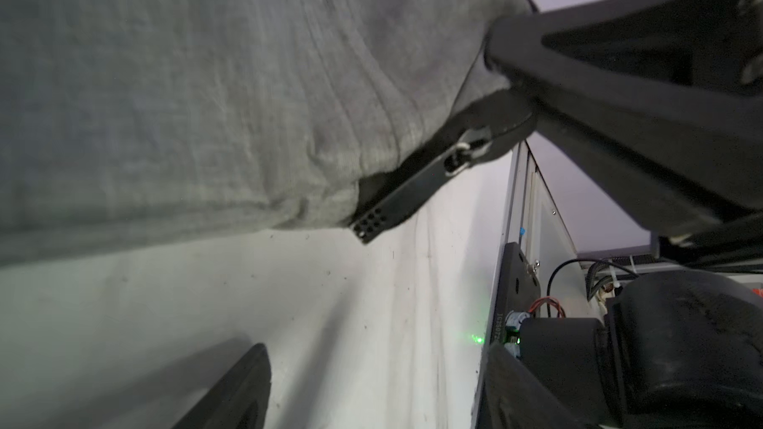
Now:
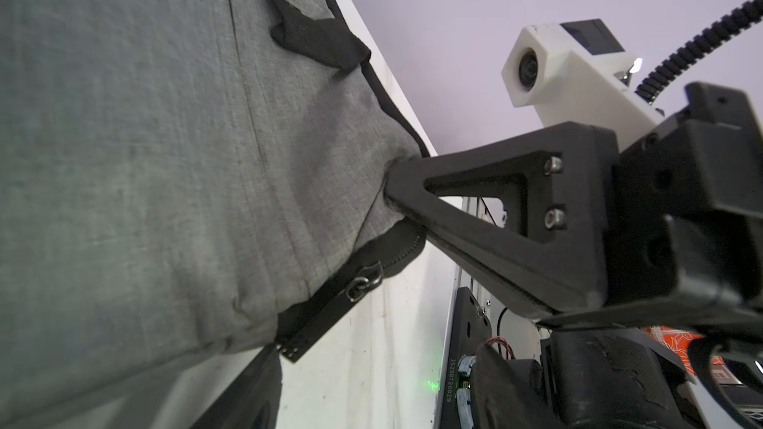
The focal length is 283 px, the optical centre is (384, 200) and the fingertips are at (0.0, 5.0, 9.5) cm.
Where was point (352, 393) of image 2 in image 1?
[395, 329]
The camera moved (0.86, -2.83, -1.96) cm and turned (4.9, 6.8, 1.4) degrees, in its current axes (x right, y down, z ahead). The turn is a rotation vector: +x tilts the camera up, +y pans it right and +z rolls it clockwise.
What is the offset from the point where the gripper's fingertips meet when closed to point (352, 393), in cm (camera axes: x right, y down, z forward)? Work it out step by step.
Same point in image 1: (395, 329)
Lens distortion: small, but non-square pixels can throw off triangulation
Estimated depth ~ 16.5 cm
Right of the camera ~ -1.8 cm
Down from the camera ~ 10.6 cm
From the fingertips = (right, down, depth) - fingertips = (-1.8, 10.6, 16.5) - (0.0, 5.0, 9.5) = (-1.8, 5.6, 7.0) cm
Is that point where the fingertips would close? no
